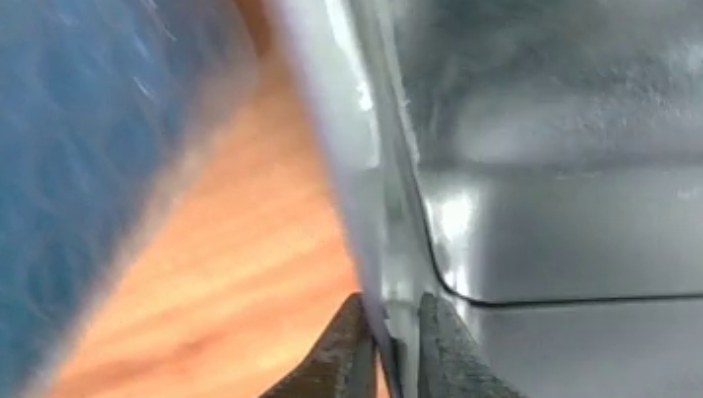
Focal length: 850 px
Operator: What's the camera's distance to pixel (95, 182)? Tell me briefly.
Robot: 4.5 inches.
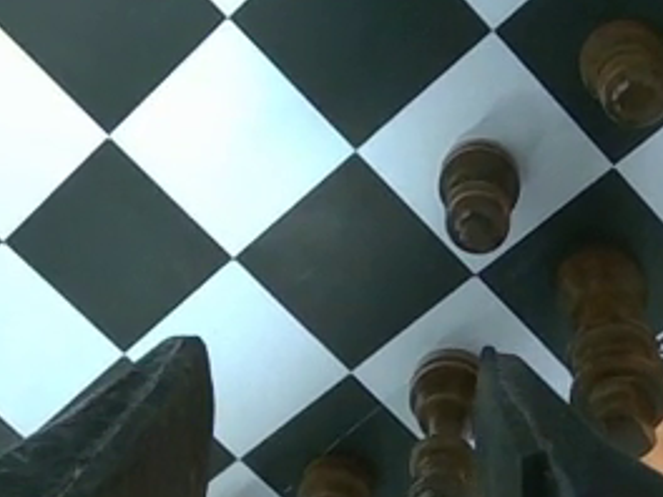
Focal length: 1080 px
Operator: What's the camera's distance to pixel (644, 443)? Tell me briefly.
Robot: 6.7 inches.
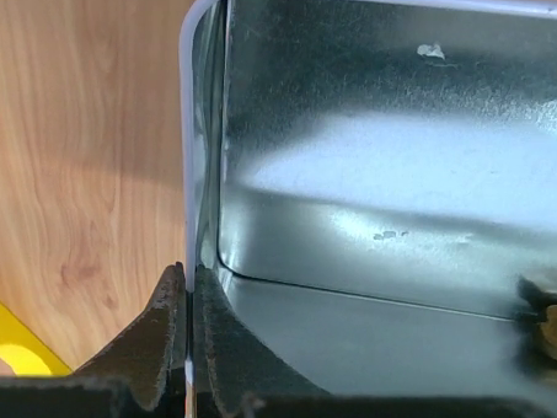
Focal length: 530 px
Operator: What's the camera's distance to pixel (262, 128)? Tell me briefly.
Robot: 5.9 inches.
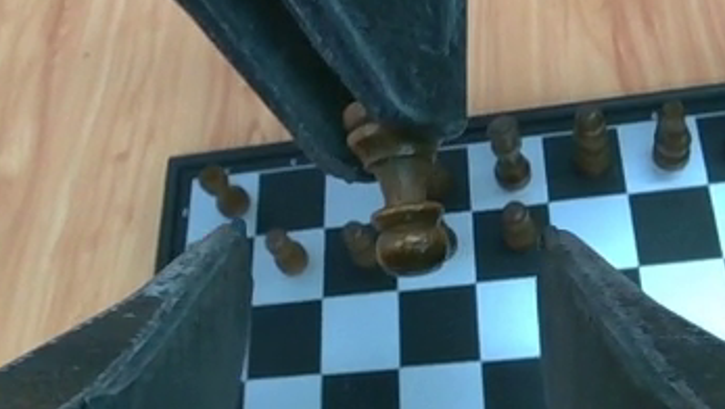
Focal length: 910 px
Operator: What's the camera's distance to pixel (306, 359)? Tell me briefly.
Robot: 16.2 inches.
